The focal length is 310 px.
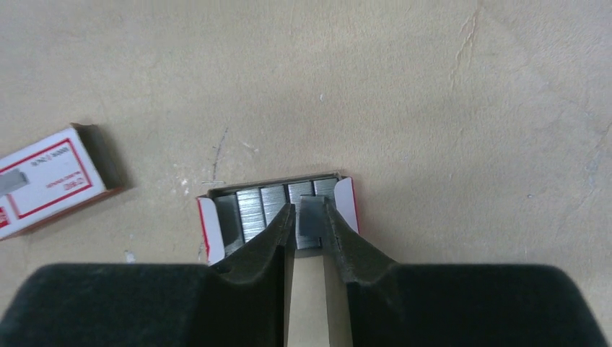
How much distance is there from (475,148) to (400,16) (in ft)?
0.265

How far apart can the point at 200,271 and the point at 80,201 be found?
0.522 ft

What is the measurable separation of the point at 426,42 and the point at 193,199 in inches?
5.94

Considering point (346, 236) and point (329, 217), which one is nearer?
point (346, 236)

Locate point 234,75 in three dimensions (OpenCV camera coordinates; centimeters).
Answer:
(-4.2, -5.5, 16.8)

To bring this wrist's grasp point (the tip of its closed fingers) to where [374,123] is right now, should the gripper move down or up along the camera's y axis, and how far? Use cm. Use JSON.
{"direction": "up", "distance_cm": 4.5}

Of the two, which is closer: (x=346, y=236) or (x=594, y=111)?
(x=346, y=236)

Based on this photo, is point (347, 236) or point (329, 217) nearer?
point (347, 236)

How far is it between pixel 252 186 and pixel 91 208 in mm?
93

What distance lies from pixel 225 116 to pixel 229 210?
1.98 inches

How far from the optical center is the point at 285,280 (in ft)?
0.342

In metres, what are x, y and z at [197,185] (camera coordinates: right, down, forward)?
(-0.063, 0.004, 0.171)

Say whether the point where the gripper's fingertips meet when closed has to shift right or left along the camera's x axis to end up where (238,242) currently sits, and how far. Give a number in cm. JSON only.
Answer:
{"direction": "left", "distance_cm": 3.6}

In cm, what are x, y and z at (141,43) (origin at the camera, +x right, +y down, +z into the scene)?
(-9.2, -7.3, 16.7)

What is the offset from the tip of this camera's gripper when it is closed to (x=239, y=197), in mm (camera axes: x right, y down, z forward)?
(-35, -6, 10)

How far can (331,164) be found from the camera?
0.170 meters

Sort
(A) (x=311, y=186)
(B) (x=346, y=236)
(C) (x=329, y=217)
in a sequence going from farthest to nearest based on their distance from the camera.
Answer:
(A) (x=311, y=186) → (C) (x=329, y=217) → (B) (x=346, y=236)

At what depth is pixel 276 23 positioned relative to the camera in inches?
6.53

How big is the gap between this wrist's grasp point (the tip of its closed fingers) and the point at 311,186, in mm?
17

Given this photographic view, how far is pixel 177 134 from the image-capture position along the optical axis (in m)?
0.170

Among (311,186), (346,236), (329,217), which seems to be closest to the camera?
(346,236)

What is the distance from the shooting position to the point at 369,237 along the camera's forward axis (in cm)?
17.2

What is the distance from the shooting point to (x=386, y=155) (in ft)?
0.555

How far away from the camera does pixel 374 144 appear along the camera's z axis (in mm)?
169

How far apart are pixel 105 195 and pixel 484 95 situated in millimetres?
209

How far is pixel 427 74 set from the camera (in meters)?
0.166

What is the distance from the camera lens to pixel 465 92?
0.167 m
